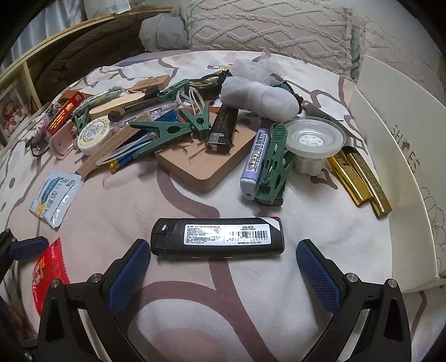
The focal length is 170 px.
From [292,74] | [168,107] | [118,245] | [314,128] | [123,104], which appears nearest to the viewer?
[118,245]

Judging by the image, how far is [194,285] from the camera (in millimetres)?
85

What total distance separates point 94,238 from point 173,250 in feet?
0.231

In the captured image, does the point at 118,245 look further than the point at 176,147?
No

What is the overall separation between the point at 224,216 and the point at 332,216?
0.079 metres

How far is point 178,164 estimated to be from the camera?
0.121m

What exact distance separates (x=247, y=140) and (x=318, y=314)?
13.6cm

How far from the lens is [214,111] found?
172 mm

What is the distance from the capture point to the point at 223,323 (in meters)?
0.072

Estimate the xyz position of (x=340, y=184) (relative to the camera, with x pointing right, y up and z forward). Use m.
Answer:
(0.100, 0.006, 0.124)

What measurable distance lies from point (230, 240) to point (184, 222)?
0.029 meters

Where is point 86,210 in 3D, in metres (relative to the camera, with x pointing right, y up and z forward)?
(-0.120, -0.017, 0.114)

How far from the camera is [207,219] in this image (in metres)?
0.100

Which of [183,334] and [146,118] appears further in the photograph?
[146,118]

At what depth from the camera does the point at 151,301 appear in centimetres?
7.8

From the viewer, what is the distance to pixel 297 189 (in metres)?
0.122

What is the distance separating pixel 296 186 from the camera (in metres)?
0.124
